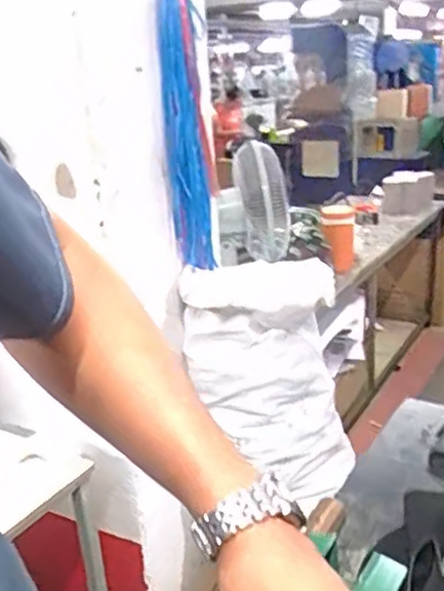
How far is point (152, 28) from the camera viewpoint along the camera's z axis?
4.241ft

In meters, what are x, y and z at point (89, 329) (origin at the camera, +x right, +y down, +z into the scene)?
(-0.084, 0.022, 0.404)

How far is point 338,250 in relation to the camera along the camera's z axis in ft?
7.762

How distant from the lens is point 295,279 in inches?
61.70

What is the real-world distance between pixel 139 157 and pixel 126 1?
0.322 m

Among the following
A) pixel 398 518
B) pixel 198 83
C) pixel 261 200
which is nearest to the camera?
pixel 398 518

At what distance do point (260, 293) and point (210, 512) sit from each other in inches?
45.75

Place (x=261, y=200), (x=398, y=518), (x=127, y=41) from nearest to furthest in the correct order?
(x=398, y=518) → (x=127, y=41) → (x=261, y=200)

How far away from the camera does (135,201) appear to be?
1490 millimetres

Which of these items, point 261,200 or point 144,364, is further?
point 261,200

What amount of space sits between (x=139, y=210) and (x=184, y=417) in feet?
3.761

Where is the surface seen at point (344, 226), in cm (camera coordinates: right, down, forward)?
(44.8, -25.4, 229.9)

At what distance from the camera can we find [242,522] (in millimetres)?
363

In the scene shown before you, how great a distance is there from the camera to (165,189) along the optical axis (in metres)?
1.476

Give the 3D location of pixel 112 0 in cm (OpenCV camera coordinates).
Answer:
(-21.4, -57.6, 124.7)

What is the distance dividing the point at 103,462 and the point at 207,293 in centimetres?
47.0

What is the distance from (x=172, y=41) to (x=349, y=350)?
4.818 ft

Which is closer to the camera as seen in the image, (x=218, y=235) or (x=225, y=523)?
(x=225, y=523)

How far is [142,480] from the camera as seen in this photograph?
153.3cm

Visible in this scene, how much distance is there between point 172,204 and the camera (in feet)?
4.872

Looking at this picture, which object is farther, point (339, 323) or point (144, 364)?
point (339, 323)

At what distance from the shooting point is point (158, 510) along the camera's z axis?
1.594 meters

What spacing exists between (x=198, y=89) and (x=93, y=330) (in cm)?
113.4
